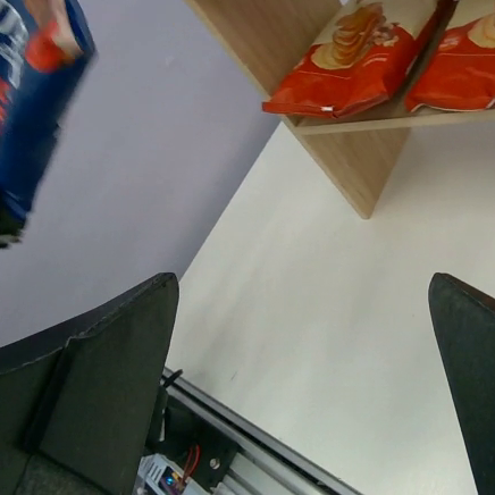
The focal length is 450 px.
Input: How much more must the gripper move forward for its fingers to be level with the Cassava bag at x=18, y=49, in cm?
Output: approx. 15.7 centimetres
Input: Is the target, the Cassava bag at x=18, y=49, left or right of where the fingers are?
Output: left
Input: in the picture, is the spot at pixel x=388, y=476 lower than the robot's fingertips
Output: yes
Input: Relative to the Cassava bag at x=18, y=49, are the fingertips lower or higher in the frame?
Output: lower
